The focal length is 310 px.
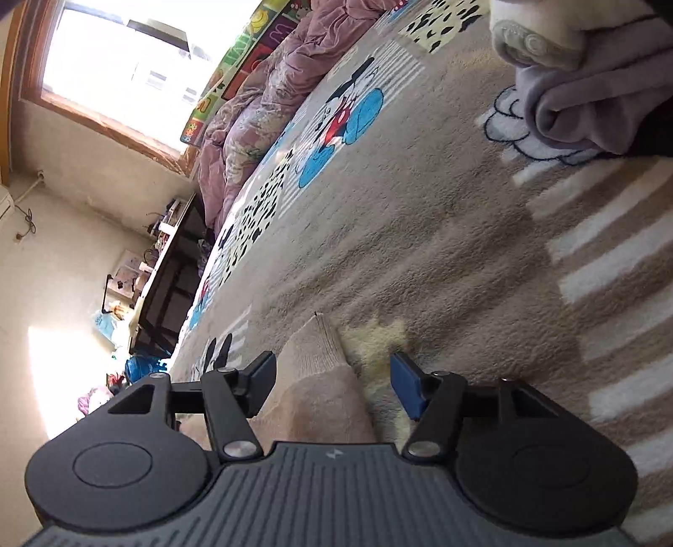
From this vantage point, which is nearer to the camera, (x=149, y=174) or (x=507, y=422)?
(x=507, y=422)

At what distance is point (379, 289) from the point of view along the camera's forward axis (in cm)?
17.7

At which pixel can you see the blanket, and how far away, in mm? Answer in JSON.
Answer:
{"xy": [442, 235], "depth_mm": 153}

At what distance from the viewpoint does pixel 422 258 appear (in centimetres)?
15.7

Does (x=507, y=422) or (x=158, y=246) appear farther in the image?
(x=158, y=246)

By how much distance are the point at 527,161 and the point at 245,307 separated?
33.9cm

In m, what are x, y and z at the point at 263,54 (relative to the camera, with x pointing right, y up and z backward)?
(-0.305, 1.004, -1.076)

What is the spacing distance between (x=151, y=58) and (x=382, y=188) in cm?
170.0

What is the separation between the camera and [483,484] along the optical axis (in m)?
0.044

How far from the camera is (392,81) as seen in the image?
313 millimetres

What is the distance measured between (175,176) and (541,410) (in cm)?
196.1

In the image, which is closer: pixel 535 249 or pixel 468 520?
pixel 468 520

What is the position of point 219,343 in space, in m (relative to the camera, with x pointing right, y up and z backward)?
(-0.164, -0.085, -0.425)

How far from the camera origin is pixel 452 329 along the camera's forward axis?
0.124 metres

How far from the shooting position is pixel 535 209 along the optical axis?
0.358ft

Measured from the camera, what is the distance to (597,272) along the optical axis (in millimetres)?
78

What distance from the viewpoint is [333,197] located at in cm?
29.0

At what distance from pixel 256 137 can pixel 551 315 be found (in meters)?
1.172
